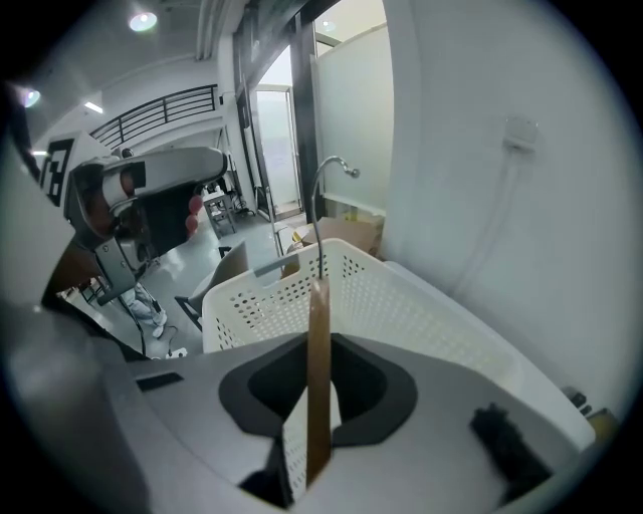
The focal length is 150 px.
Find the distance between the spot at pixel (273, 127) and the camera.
2.06 m
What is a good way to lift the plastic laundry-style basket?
Grip it firmly by the rim.
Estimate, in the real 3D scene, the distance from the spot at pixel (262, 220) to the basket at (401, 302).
3.19 m
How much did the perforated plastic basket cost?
The photo can't tell us what the basket cost.
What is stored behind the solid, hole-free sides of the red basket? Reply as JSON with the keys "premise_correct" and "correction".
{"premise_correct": false, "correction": "The basket is white, and its sides are full of small holes."}
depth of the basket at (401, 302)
0.22 m
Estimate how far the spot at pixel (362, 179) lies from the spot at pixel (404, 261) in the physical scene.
0.71 m
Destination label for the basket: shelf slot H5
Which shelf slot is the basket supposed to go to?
Slot H5
